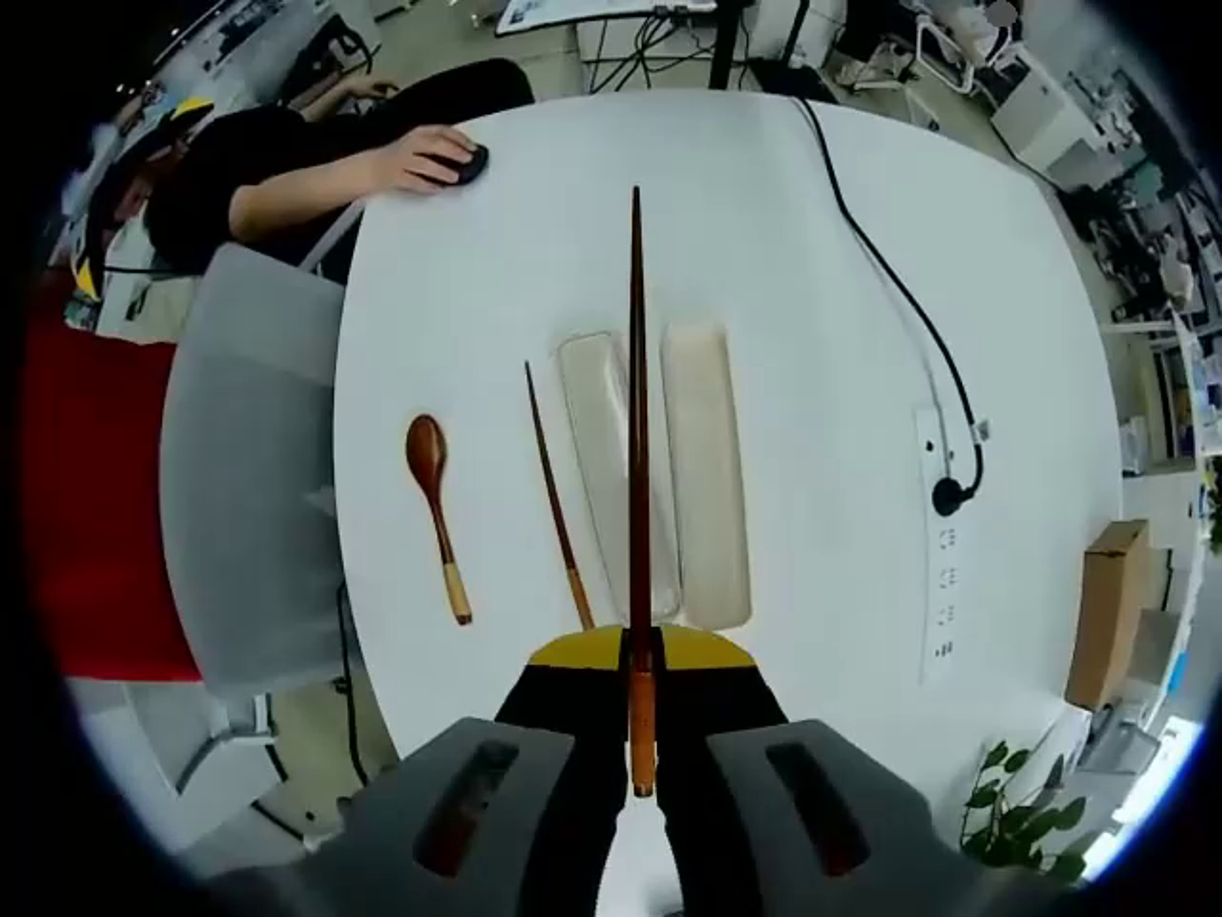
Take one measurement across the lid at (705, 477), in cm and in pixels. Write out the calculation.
Physical span ≈ 5.3 cm
Edge pixels: (672, 480), (740, 475)
Span in the image = √((740 - 672)² + (480 - 475)²) = 68 px
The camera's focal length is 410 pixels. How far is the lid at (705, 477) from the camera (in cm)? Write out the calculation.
Depth = focal length × physical span / span in the image = 410 × 5.3 / 68 = 32.0 cm
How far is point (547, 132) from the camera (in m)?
0.361
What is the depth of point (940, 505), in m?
0.303
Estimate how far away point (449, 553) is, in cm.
31.4
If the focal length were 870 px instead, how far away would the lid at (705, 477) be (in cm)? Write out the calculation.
Depth = focal length × physical span / span in the image = 870 × 5.3 / 68 = 67.8 cm
